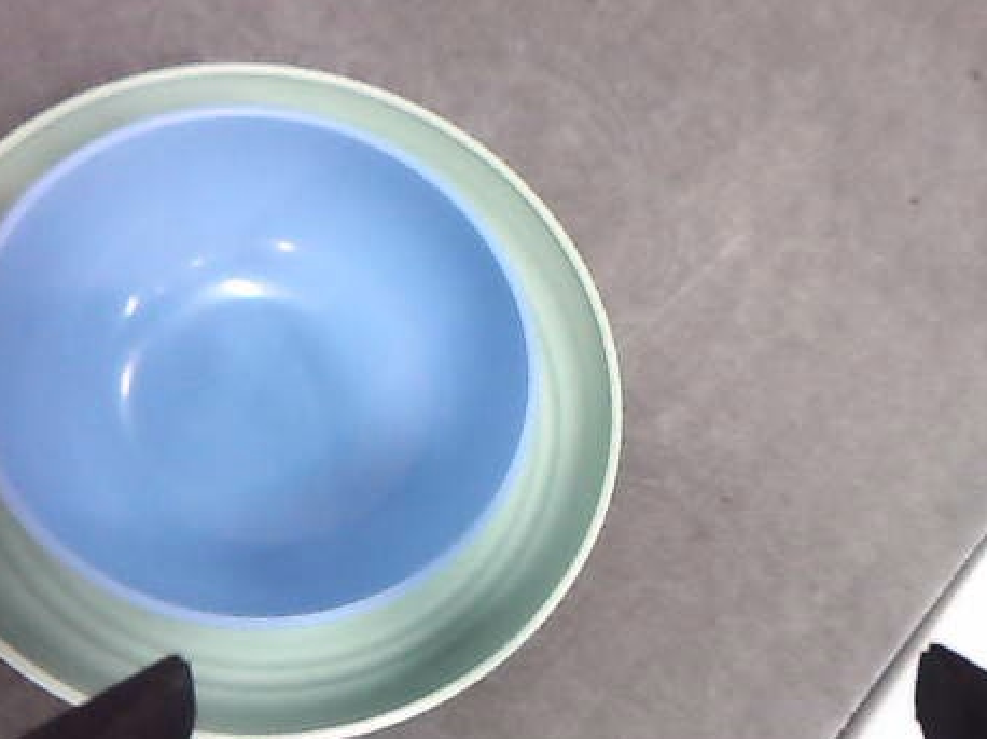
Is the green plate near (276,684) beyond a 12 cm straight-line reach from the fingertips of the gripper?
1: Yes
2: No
1
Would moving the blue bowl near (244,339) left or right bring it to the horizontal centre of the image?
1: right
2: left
1
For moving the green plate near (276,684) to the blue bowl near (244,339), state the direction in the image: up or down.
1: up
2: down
1
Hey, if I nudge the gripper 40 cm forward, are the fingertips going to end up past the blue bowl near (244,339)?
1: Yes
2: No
1
